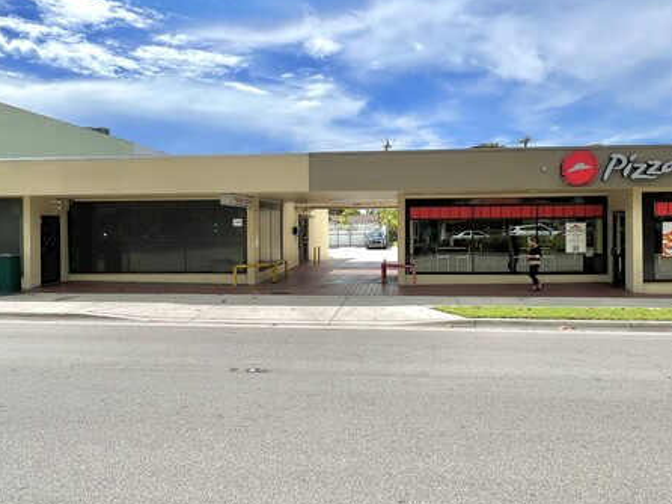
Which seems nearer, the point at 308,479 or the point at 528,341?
the point at 308,479

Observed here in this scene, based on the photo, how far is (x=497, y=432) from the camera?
17.7 ft

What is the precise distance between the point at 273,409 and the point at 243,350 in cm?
328

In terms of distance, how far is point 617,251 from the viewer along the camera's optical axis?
56.3ft

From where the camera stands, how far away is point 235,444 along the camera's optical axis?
5207 millimetres

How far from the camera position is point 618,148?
15.0 m

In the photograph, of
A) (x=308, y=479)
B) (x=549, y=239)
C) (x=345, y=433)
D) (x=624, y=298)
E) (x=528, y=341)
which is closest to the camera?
(x=308, y=479)

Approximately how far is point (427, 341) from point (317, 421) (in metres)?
4.60

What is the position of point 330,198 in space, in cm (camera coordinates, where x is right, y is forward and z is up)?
(-17, 2243, 202)

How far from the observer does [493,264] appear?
17890 millimetres

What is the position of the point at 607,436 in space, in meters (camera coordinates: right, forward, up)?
(2.40, 5.19, -1.62)

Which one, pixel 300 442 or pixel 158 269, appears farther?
pixel 158 269

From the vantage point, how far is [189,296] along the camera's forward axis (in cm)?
1610

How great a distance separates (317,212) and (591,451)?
27.2 metres

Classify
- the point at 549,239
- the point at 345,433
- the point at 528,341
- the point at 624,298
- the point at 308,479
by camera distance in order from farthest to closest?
the point at 549,239
the point at 624,298
the point at 528,341
the point at 345,433
the point at 308,479

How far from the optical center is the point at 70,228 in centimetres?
1936

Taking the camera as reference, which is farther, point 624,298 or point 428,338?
point 624,298

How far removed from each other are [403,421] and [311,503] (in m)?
1.86

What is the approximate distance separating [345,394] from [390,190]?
1056 cm

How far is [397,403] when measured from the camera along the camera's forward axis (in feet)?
20.9

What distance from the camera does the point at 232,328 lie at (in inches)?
463

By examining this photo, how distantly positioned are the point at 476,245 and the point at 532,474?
45.3 ft

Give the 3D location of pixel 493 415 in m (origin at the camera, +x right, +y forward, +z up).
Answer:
(1.56, 5.89, -1.61)
